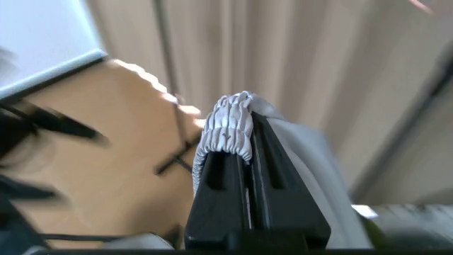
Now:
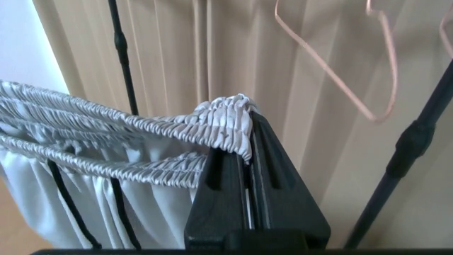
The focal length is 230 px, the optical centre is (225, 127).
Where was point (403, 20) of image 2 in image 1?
out of view
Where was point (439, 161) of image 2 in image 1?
out of view
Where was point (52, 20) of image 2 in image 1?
out of view
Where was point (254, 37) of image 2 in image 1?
out of view
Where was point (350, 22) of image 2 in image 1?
out of view
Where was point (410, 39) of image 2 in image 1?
out of view
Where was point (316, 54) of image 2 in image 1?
out of view
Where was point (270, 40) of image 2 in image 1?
out of view
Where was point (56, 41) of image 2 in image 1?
out of view
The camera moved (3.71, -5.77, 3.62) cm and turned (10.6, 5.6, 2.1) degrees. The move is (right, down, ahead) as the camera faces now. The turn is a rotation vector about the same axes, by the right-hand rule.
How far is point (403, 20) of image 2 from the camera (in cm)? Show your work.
Same point in image 1: out of view, so can't triangulate
Depth by eye ≈ 46.5 cm
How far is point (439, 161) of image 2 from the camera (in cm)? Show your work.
Same point in image 1: out of view, so can't triangulate
Depth by eye ≈ 56.3 cm
